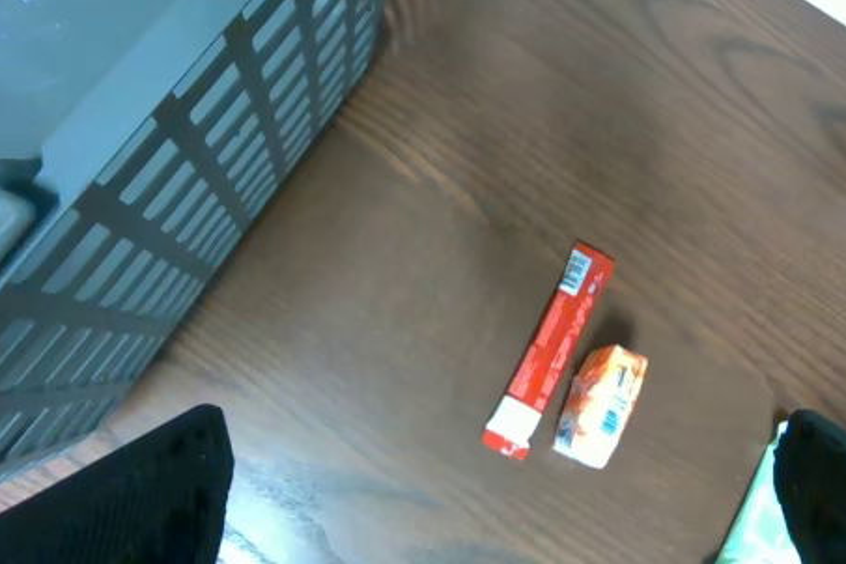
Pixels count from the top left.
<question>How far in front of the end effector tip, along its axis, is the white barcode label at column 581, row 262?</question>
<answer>approx. 31.9 centimeters</answer>
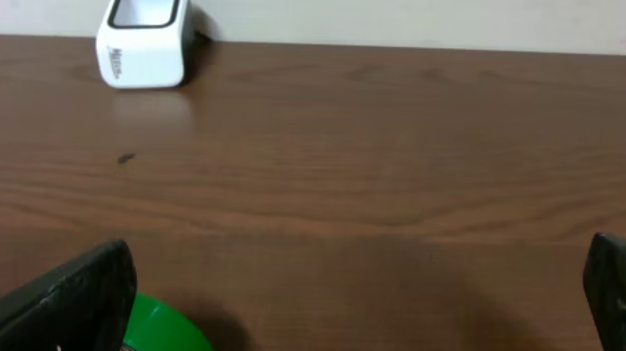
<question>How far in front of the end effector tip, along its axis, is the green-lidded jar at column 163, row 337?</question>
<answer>approx. 6.1 centimeters</answer>
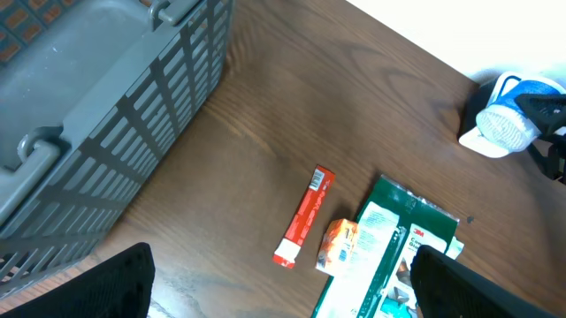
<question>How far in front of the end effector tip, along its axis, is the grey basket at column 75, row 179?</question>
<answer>approx. 10.8 centimeters</answer>
